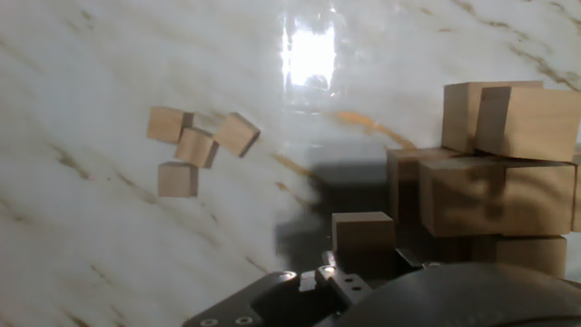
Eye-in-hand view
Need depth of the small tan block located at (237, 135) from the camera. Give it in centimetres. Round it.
37 cm or so.
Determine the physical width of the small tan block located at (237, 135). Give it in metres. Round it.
It measures about 0.03 m.
